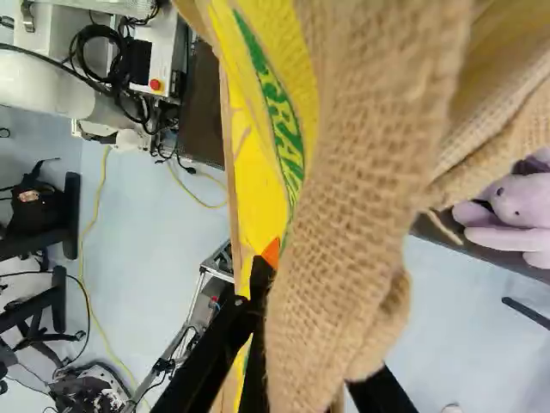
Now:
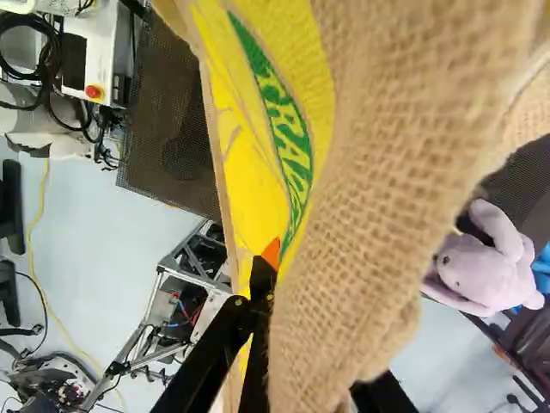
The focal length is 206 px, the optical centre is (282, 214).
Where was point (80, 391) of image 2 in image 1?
[114, 403]
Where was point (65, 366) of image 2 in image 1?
[102, 375]
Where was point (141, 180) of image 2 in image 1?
[194, 147]
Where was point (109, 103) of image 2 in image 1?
[167, 96]
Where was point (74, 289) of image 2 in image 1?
[117, 293]
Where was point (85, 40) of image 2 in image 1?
[150, 43]
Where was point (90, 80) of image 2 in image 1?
[153, 75]
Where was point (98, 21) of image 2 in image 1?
[161, 28]
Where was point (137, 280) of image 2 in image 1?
[174, 282]
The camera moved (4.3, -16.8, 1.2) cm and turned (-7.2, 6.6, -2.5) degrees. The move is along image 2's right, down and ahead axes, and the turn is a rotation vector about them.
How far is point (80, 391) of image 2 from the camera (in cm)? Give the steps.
In image 1: (114, 403)
Lens distortion: too large to triangulate
Depth by eye: about 148.9 cm
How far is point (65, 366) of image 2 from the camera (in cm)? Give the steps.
In image 1: (102, 375)
Lens distortion: too large to triangulate
Depth by eye: about 145.9 cm
